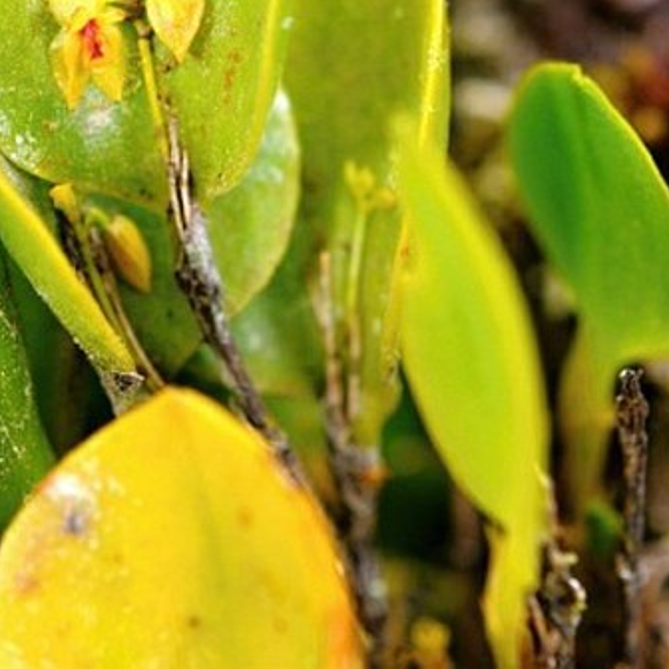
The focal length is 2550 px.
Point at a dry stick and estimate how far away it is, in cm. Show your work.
Position in the image: (349, 466)
Edge pixels: (321, 255), (377, 662)
Size in the image = sqrt((377 - 321)**2 + (662 - 255)**2) = 411 px
Real size ~ 1.7 cm
Depth = focal length * real size / size in the image = 2550 * 1.7 / 411 = 10.5 cm
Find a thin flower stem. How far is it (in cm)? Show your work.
Position in the image: (206, 267)
Edge pixels: (134, 20), (301, 486)
Size in the image = sqrt((301 - 134)**2 + (486 - 20)**2) = 495 px
Real size ~ 1.9 cm
Depth = focal length * real size / size in the image = 2550 * 1.9 / 495 = 9.8 cm
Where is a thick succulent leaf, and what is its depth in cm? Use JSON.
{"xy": [363, 88], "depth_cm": 10.8}
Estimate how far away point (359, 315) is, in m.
0.107
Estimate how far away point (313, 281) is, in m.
0.110
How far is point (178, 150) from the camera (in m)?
0.097
